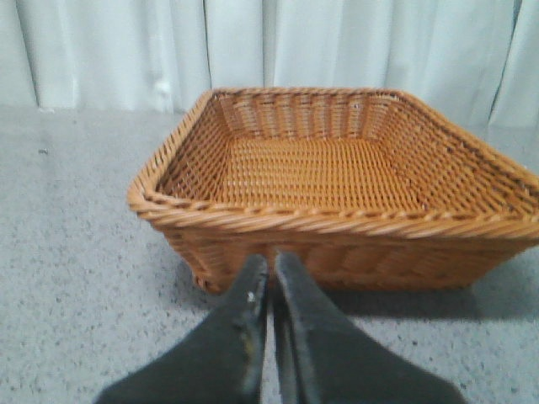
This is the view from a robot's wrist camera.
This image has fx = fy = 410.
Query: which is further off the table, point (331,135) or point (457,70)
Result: Point (457,70)
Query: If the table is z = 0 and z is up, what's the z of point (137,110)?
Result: 0.000 m
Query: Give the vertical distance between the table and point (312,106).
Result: 0.052 m
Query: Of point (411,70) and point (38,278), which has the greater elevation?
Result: Point (411,70)
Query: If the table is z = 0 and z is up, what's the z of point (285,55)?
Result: 0.093 m
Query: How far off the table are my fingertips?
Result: 0.085 m
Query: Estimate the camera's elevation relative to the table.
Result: 0.162 m
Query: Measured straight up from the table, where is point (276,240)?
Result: 0.054 m
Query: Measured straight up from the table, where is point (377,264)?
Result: 0.031 m
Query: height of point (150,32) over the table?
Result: 0.118 m
